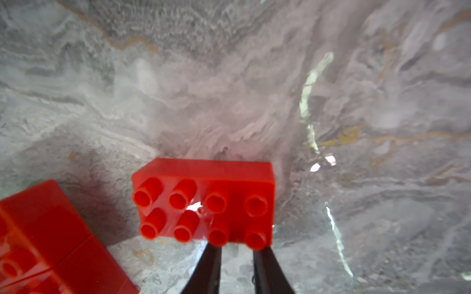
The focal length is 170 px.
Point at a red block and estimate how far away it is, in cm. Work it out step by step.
Location: (233, 188)
Edge pixels: (133, 201), (273, 206)
Size in the image = √((273 - 133)² + (206 - 201)²) = 140 px
Physical size ≈ 6.0 cm
Distance = focal length · physical size / size in the image = 170 · 6.0 / 140 = 7.3 cm
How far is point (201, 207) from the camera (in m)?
0.07
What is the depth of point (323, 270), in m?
0.10
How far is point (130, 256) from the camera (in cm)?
11.6
